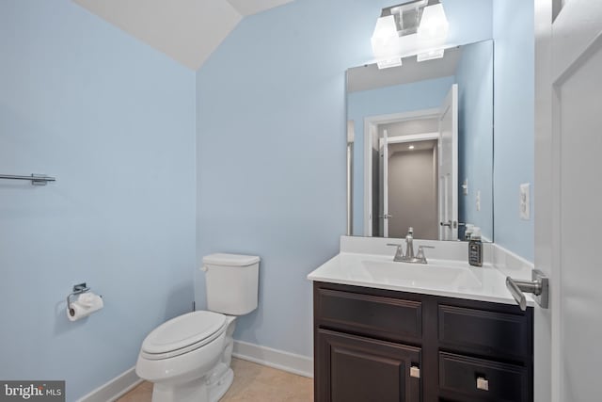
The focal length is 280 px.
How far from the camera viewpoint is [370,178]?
1.71m

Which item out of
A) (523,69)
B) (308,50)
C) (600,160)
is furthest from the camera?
(308,50)

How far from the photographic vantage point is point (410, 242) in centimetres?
150

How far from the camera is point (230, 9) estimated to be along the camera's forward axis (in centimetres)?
198

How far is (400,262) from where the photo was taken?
4.86 feet

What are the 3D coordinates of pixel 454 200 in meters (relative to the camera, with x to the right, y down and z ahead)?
(0.83, -0.01, 1.51)

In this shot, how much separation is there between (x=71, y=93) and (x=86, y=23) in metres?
0.42

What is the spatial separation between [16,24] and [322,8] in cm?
158

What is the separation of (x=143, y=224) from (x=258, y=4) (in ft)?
5.55

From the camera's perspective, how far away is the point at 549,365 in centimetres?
55

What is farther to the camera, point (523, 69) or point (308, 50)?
point (308, 50)

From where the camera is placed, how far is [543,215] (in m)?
0.58

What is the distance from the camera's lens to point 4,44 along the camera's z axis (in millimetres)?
1255

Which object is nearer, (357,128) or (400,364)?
(400,364)

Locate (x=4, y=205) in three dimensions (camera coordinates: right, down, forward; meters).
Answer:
(-1.33, 0.02, 1.25)

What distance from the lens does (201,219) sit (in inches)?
88.3

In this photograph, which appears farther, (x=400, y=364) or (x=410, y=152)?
(x=410, y=152)

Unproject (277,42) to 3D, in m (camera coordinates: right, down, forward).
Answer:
(-0.17, -1.09, 1.92)

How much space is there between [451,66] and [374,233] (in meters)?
1.00

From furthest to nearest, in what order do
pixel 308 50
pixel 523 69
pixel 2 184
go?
pixel 308 50, pixel 2 184, pixel 523 69

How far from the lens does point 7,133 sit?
4.16 ft

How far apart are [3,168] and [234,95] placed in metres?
1.35

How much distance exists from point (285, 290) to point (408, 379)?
39.8 inches
